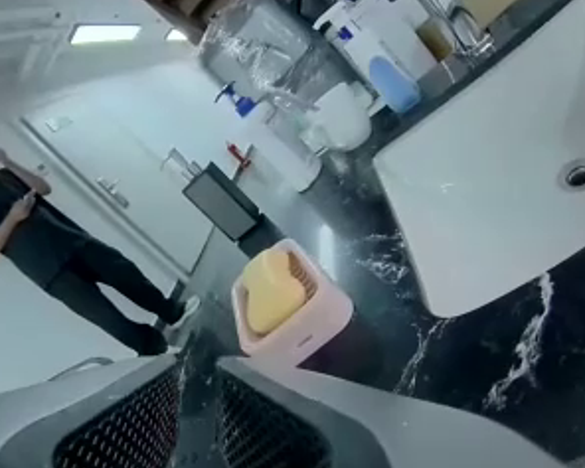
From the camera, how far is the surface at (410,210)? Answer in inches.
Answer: 10.5 inches
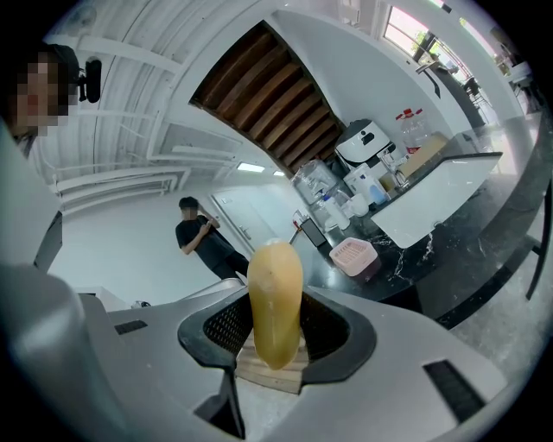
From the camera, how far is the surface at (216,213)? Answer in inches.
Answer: 86.9 inches
